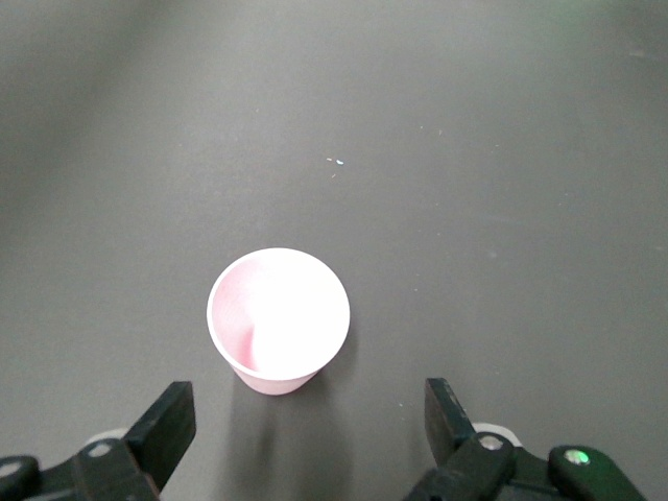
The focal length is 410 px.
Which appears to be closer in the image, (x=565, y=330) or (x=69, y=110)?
(x=565, y=330)

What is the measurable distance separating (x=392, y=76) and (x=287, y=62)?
124mm

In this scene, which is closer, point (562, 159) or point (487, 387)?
point (487, 387)

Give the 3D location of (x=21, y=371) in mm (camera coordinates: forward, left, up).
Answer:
(252, 199, -73)

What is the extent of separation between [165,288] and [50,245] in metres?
0.09

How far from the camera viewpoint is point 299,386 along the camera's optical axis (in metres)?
0.25

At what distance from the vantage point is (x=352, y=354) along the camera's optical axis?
0.958 ft

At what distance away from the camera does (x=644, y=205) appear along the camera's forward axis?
0.43 metres

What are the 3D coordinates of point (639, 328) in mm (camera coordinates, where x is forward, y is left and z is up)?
(342, -258, -63)

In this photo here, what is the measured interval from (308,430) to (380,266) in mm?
139

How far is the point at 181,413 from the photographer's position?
5.52 inches

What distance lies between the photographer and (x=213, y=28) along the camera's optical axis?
0.47m

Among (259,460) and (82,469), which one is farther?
(259,460)

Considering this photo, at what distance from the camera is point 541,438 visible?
28.0 centimetres

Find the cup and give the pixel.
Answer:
[279, 319]

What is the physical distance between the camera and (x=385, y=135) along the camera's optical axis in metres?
0.42

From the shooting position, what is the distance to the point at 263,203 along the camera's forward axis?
34.9cm

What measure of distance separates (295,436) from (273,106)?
1.032ft
